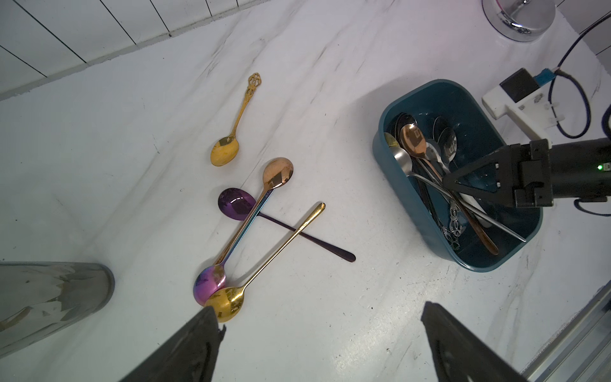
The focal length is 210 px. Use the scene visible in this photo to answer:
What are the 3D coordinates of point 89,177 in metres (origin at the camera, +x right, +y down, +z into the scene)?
(-0.304, -0.018, 0.288)

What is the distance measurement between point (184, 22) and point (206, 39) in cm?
3.5

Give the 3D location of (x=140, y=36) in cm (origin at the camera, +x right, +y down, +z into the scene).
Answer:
(-25.6, -21.3, 31.4)

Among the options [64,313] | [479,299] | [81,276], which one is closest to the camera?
[64,313]

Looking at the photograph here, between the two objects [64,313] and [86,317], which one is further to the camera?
[86,317]

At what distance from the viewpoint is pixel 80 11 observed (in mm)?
261

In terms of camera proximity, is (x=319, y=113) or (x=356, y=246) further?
(x=319, y=113)

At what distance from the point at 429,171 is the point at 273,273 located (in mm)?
264

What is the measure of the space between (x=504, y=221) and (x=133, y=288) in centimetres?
51.9

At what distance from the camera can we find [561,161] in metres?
0.210

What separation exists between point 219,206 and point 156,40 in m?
0.267

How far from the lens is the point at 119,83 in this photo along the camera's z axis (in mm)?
317

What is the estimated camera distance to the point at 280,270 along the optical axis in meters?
0.297

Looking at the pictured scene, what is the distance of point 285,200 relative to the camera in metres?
0.315

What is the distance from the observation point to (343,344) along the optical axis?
0.954 feet

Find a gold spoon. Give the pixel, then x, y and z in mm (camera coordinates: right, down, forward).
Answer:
(224, 302), at (-112, 129, 265)

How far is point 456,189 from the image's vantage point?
0.275 m

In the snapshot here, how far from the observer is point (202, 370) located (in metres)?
0.079
